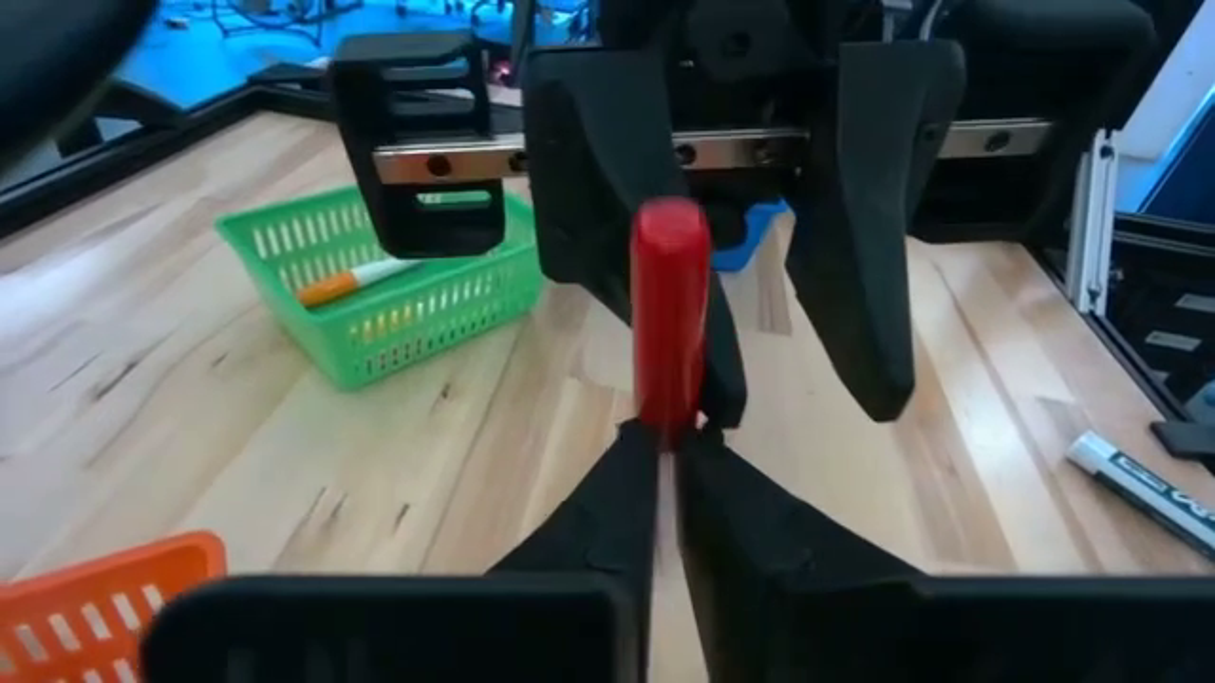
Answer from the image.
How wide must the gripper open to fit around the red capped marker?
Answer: 1 centimeter
